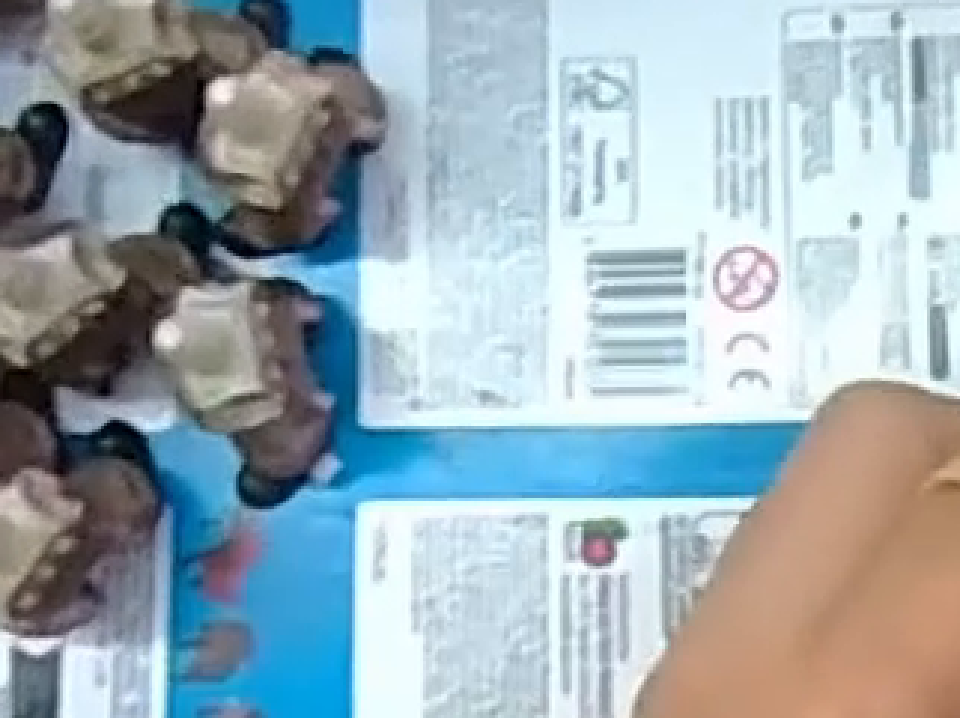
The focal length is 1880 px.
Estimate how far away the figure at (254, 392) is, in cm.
29.6
